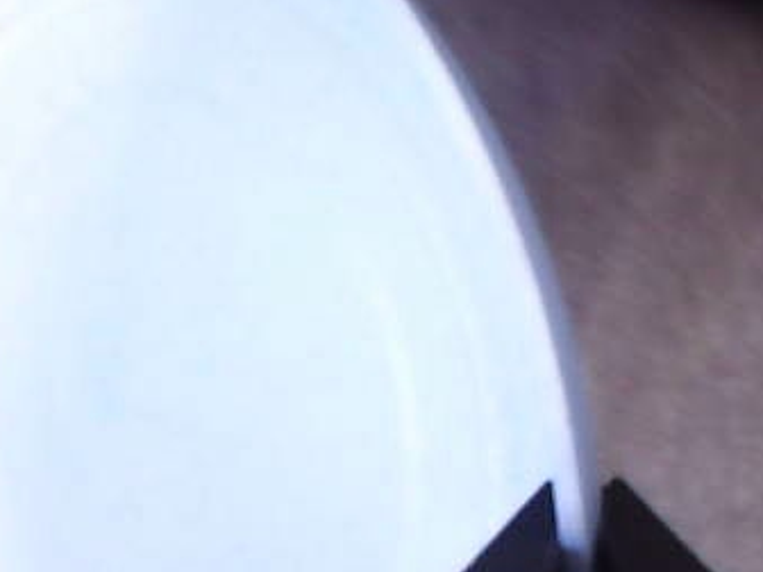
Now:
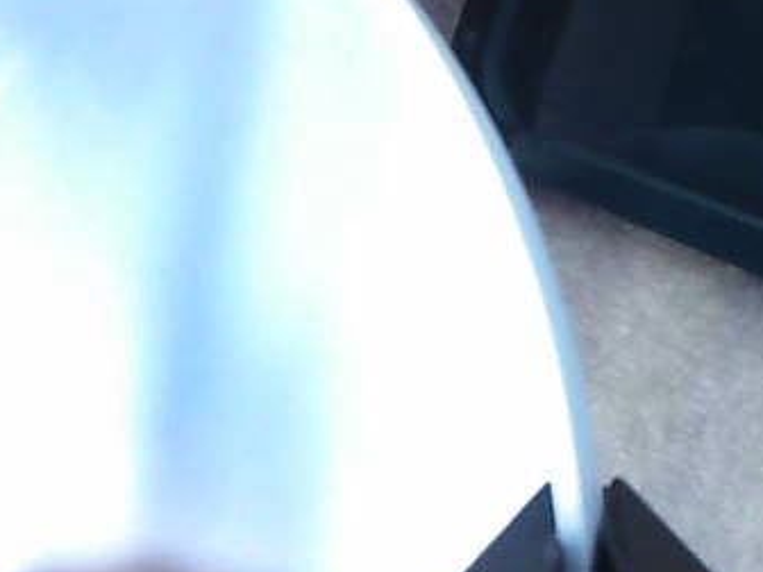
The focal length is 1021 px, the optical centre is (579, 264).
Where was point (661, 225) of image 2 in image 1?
out of view
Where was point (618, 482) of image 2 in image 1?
on the gripper
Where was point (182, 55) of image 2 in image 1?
out of view
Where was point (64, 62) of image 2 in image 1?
out of view
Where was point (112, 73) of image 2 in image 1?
out of view
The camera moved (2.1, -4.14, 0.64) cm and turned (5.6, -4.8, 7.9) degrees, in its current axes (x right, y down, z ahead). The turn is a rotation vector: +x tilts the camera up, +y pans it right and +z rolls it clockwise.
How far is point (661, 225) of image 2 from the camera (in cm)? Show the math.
Match in image 1: out of view, so can't triangulate
Depth by eye ≈ 22.4 cm
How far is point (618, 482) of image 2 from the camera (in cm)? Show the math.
Match in image 1: it moves with the camera, so can't triangulate
Depth by eye ≈ 12.0 cm
